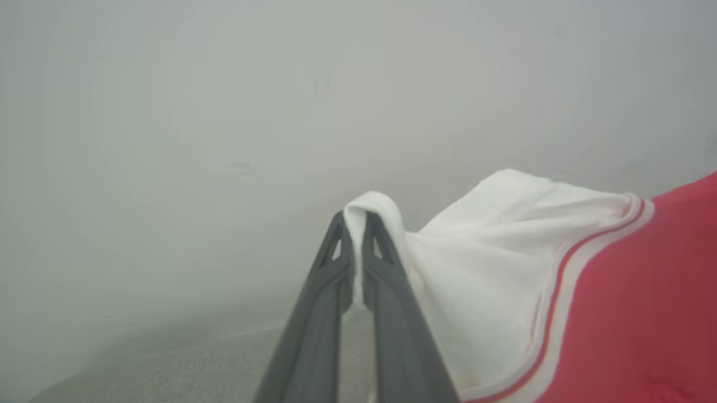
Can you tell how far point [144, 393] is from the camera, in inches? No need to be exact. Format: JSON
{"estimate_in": 12}
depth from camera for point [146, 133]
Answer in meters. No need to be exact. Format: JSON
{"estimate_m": 0.37}
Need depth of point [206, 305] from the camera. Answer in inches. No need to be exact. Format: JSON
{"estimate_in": 20}
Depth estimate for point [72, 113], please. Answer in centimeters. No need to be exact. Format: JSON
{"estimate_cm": 35}
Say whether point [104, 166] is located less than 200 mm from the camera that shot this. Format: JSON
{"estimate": false}
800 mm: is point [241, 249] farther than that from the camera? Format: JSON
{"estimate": false}
